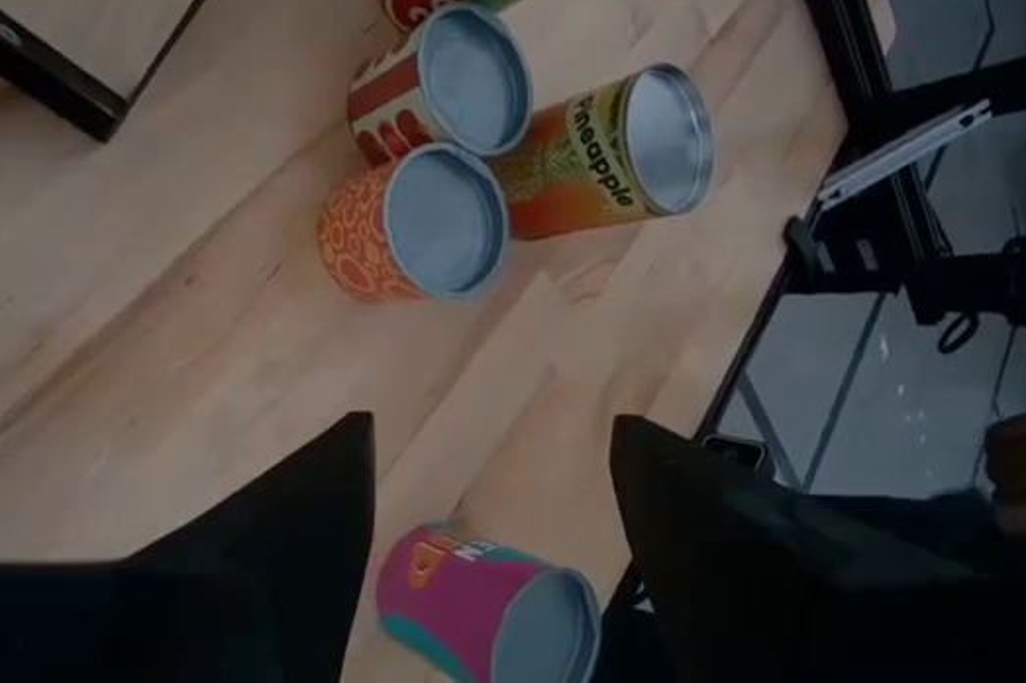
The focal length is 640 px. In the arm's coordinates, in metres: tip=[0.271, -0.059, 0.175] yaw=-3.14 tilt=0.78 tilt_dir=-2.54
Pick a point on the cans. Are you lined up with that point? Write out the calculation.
Cans: pixel (434, 220)
Where the gripper would land if it went straight down: (179, 406)
Offset right in the picture ≈ 0.084 m
Offset up in the picture ≈ 0.076 m
Picture right, in the arm's axes = (cos(yaw), sin(yaw)) = (cos(-3.14), sin(-3.14)) = (-1.000, -0.002)
Picture up, in the arm's axes = (-sin(yaw), cos(yaw)) = (0.002, -1.000)
Move = offset right × picture right + offset up × picture up = 0.084 × (-1.000, -0.002) + 0.076 × (0.002, -1.000) = (-0.084, -0.076) m
Target = tip + move = (0.271, -0.059) + (-0.084, -0.076) = (0.187, -0.135) m
Length of the move = √((-0.084)² + (-0.076)²) = 0.113 m
Lined up (within 0.02 m)? 0.113 ≥ 0.02, so no
